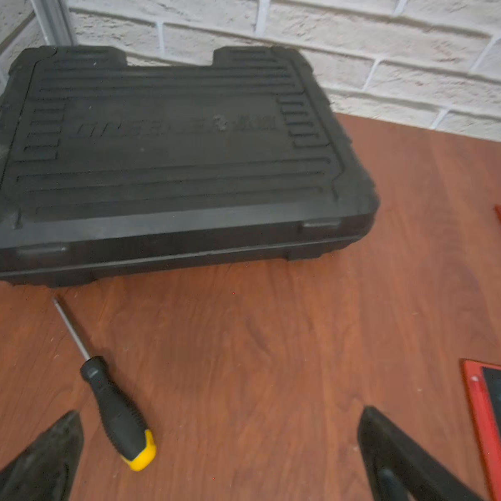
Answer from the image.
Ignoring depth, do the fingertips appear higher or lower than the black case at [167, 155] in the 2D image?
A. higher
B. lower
B
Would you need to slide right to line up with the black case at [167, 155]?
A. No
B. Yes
A
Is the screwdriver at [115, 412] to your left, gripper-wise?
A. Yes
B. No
A
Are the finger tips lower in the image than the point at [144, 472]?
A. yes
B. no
B
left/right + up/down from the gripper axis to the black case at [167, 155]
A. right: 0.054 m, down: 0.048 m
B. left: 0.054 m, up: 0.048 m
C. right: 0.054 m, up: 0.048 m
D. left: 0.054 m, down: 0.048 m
B
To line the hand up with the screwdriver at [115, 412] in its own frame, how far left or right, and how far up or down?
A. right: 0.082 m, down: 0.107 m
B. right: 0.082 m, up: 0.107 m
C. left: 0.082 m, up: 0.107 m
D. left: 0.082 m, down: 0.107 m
D
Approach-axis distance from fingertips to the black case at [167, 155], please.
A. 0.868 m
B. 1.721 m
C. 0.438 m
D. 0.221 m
D
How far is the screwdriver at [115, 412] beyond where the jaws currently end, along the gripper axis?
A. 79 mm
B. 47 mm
A
